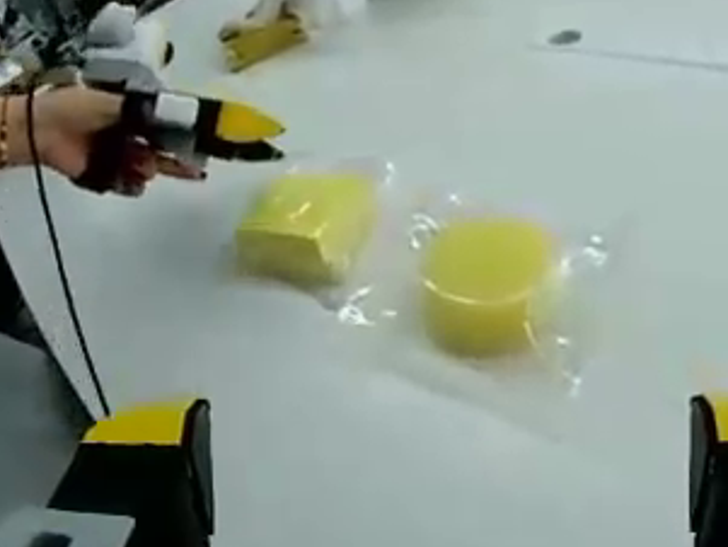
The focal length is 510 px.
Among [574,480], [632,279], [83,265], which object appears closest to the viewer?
[574,480]

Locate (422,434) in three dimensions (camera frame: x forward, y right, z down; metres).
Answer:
(0.267, 0.029, 0.088)

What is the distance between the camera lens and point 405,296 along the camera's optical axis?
33.8 cm

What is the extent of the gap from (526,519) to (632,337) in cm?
11.7

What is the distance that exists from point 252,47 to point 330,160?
380mm

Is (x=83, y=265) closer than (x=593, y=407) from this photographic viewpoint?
No

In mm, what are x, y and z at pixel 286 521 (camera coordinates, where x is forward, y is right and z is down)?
(256, -46, 137)

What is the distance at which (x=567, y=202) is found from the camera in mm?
344

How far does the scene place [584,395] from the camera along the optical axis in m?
0.246

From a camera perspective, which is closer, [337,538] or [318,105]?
[337,538]

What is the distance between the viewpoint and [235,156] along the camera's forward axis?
15.94 inches

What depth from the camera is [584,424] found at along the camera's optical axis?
236 millimetres

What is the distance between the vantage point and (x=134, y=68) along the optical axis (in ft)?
1.174

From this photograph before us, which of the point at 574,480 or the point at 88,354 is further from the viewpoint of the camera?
the point at 88,354

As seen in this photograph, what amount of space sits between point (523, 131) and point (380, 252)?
0.170 metres

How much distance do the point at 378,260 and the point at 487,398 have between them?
139 mm

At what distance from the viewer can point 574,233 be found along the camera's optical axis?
1.056 ft

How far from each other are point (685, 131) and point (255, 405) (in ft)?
1.266

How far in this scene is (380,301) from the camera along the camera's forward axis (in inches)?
13.44

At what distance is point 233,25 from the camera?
72.5 cm

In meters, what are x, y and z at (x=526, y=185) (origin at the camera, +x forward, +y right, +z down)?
(0.371, 0.123, -0.066)

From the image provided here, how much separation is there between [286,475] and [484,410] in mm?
117

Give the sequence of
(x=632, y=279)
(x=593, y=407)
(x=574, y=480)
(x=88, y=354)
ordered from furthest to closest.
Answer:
(x=88, y=354) > (x=632, y=279) > (x=593, y=407) > (x=574, y=480)
